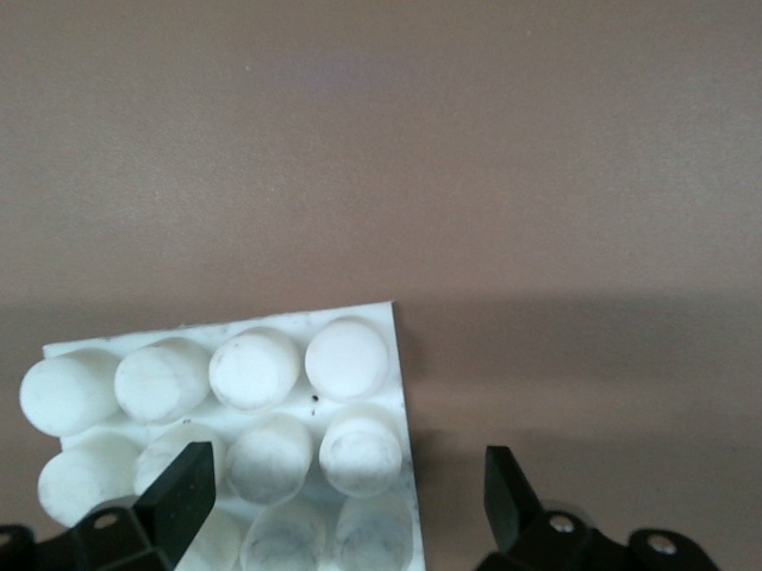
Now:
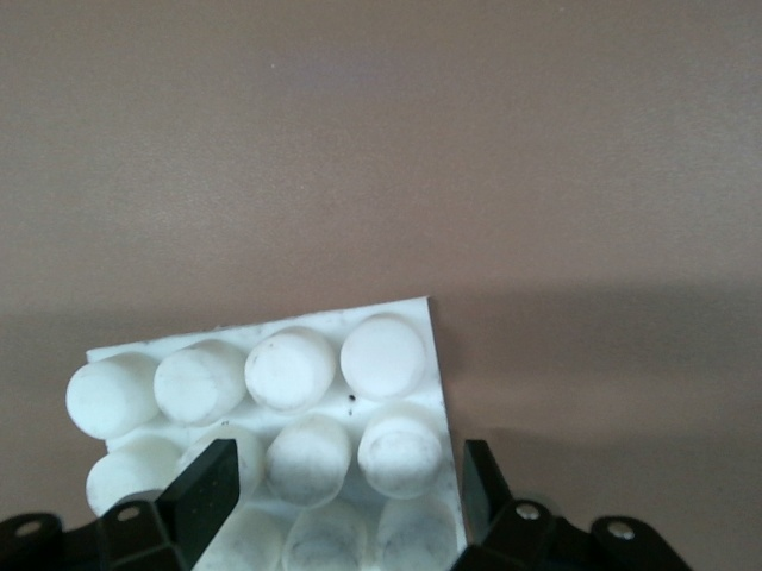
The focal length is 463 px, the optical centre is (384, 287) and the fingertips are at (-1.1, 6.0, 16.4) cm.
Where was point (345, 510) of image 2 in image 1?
[305, 509]
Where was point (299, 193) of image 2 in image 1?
[269, 195]
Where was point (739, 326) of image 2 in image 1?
[680, 338]
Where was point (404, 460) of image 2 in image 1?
[364, 460]
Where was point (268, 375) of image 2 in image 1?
[232, 374]
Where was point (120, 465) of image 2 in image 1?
[76, 463]
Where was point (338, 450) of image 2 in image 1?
[300, 449]
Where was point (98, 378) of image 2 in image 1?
[55, 374]
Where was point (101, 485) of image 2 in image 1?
[54, 484]
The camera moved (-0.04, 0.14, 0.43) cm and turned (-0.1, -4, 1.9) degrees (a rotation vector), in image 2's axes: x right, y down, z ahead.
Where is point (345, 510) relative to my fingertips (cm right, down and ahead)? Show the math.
Match in image 1: (305, 509)
Lens distortion: small
Without the rotation = (305, 509) rotated by (0.1, 4, -1.9) degrees = (345, 508)
Shift in y = 508 - 510 = -2 px, too small to triangulate
Estimated depth: about 16.4 cm
Right of the camera = (x - centre x) * depth / focal length = (345 - 384) * 16.4 / 463 = -1.4 cm
Down from the camera = (y - centre y) * depth / focal length = (510 - 287) * 16.4 / 463 = 7.9 cm
From the fingertips = (right, down, depth) - fingertips = (-1.4, 7.9, 16.4) - (-1.1, 6.0, 16.4) = (-0.3, 1.9, 0.0) cm
Between the fingers? no
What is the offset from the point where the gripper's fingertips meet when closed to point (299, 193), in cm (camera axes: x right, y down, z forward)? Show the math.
Match in image 1: (269, 195)
Lens distortion: small
Without the rotation = (269, 195) rotated by (0.1, 4, -1.9) degrees = (300, 199)
Shift in y = 199 - 193 = 6 px, too small to triangulate
Estimated depth: about 16.3 cm
Right of the camera = (x - centre x) * depth / focal length = (299 - 384) * 16.3 / 463 = -3.0 cm
Down from the camera = (y - centre y) * depth / focal length = (193 - 287) * 16.3 / 463 = -3.3 cm
From the fingertips = (right, down, depth) - fingertips = (-3.0, -3.3, 16.3) - (-1.1, 6.0, 16.4) = (-1.9, -9.3, -0.1) cm
Between the fingers? no
